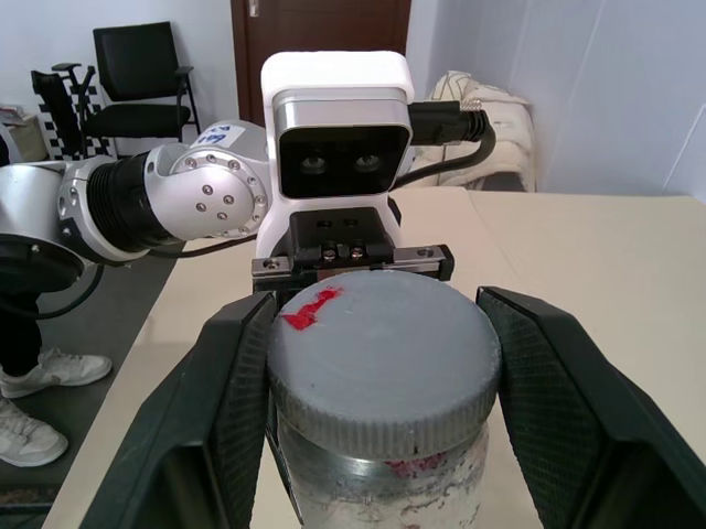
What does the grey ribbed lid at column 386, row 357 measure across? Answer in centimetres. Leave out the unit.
4.4
